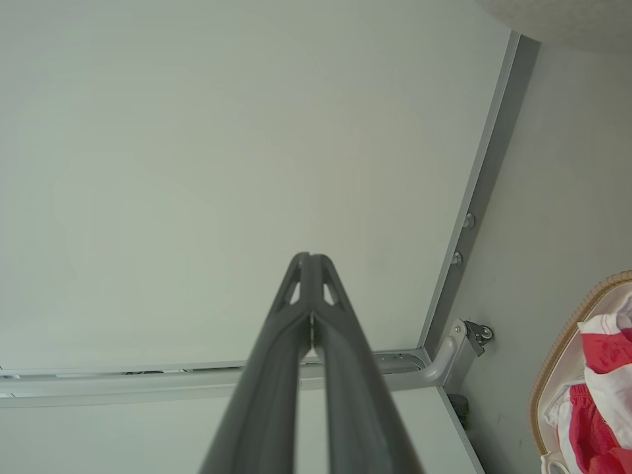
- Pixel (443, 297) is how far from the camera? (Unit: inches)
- 38 inches or so.
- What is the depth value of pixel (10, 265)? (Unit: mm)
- That's 660 millimetres.
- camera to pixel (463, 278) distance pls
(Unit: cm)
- Estimated at 86 centimetres.
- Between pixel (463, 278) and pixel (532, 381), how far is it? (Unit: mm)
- Around 285 millimetres, point to point.
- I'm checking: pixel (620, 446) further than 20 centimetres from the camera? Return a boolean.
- true
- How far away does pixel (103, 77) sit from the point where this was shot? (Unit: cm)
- 52 centimetres.
